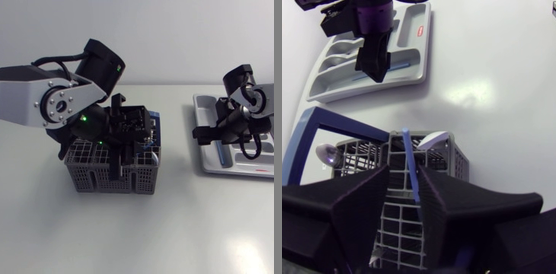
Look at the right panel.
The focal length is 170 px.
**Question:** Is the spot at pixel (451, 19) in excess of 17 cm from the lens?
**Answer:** Yes.

